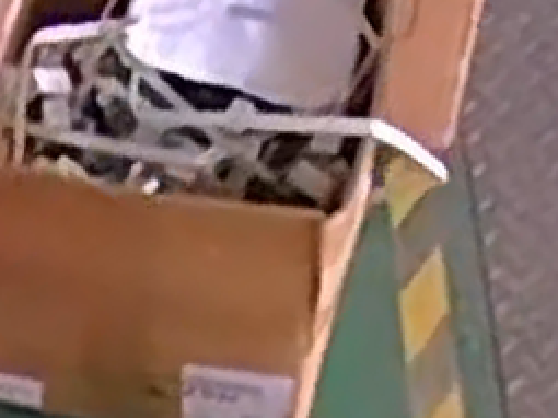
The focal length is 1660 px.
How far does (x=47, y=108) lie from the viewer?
1443 millimetres

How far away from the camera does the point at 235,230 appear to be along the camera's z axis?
4.273ft

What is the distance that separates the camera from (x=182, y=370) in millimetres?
1444

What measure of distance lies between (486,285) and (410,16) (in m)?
0.286

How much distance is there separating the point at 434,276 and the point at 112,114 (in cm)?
42.2

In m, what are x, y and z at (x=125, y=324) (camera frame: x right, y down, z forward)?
(-0.130, 0.099, 1.413)

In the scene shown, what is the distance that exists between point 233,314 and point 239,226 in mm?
96

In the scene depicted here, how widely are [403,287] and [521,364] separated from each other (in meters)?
0.147

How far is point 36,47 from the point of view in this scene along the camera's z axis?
147.6 centimetres

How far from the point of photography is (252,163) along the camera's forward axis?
1.418 metres

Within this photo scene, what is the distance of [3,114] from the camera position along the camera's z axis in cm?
142.8

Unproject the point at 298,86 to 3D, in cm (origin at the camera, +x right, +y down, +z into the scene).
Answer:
(1.7, -11.1, 151.3)

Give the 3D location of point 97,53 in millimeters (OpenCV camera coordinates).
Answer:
(-158, -136, 1447)

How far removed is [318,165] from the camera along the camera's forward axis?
145.9 cm

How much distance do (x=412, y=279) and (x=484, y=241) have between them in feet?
0.282

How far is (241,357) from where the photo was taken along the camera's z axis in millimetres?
1418

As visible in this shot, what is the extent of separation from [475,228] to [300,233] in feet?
1.532

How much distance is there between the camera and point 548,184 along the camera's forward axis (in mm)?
1780
